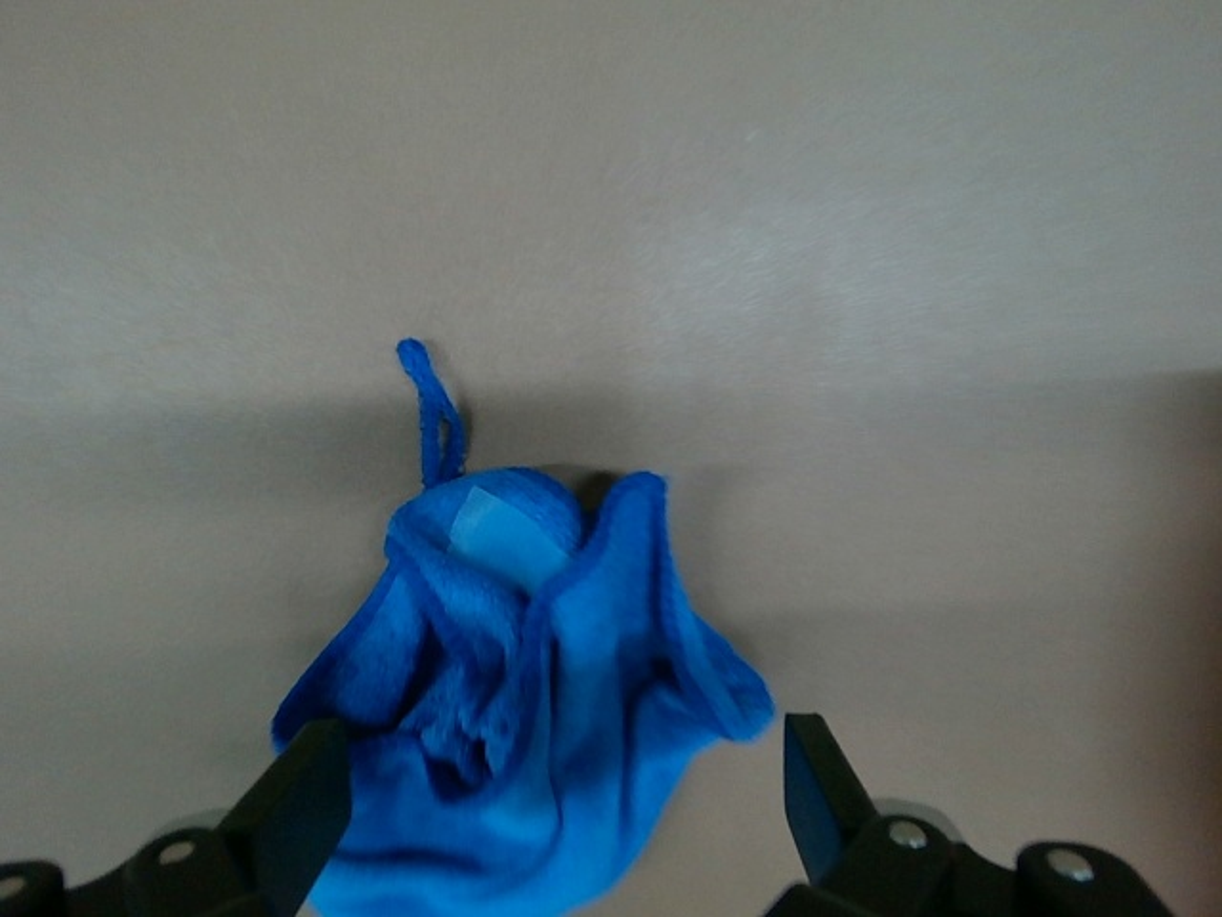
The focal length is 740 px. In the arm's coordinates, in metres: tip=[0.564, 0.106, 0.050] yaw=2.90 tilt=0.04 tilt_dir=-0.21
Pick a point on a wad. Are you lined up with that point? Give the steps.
Wad: pixel (514, 719)
Spot straight below the gripper: (577, 675)
Error right in the image ≈ -0.017 m
Error up in the image ≈ -0.010 m
Image right, in the arm's axes = (cos(yaw), sin(yaw)) = (cos(2.90), sin(2.90)) = (-0.971, 0.239)
Image up, in the arm's axes = (-sin(yaw), cos(yaw)) = (-0.239, -0.971)
Move = error right · image right + error up · image up = -0.017 · (-0.971, 0.239) + (-0.010) · (-0.239, -0.971) = (0.019, 0.006) m
New position = tip + move = (0.564, 0.106) + (0.019, 0.006) = (0.583, 0.112) m
Distance to move = √(0.019² + 0.006²) = 0.01992 m
Lined up (within 0.02 m)? 0.01992 < 0.02, so yes
